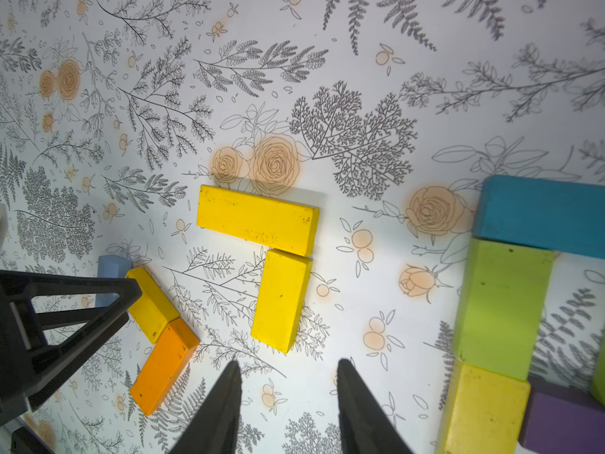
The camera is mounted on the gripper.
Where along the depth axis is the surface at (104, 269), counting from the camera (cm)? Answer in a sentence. Looking through the camera, the surface at (104, 269) is about 22.5 centimeters away.
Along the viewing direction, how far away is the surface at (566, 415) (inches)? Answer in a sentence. From the lens, the surface at (566, 415) is about 4.9 inches away.
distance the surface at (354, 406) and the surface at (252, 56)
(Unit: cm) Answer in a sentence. Measured point to point, the surface at (354, 406) and the surface at (252, 56) are 20.4 centimeters apart.
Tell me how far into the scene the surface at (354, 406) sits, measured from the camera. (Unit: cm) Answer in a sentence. The depth of the surface at (354, 406) is 7.3 centimeters.
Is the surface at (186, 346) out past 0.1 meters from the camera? Yes
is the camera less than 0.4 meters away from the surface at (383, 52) Yes
